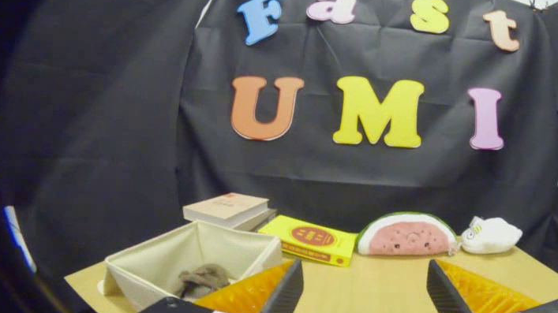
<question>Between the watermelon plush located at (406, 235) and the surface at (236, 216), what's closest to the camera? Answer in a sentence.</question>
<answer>The watermelon plush located at (406, 235) sits closer.</answer>
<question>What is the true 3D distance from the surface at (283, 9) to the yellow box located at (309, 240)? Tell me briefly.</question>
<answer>Around 118.7 centimeters, point to point.</answer>
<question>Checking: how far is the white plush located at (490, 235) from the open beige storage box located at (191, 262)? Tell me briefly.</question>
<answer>78.3 centimeters or so.</answer>
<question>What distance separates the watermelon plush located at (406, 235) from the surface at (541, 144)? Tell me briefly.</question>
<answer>Approximately 77.8 centimeters.</answer>
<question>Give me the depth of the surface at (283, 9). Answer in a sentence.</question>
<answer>It's about 109.8 centimeters away.</answer>
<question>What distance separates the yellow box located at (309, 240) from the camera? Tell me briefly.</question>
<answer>Roughly 66.3 centimeters from the viewpoint.</answer>
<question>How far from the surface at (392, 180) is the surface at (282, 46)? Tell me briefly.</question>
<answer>Somewhere around 85.0 centimeters.</answer>
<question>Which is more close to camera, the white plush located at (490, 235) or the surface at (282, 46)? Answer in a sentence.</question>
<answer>That would be the white plush located at (490, 235).</answer>
